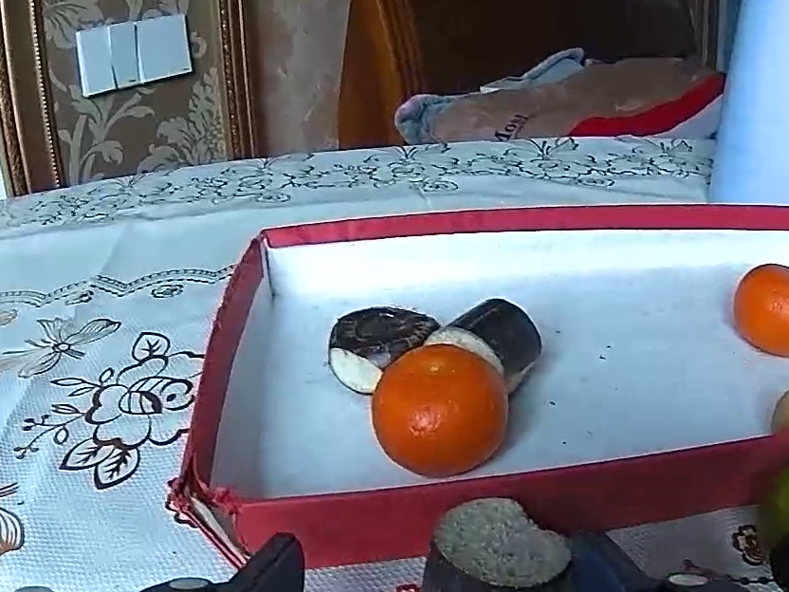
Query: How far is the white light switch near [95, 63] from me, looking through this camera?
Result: 78.6 cm
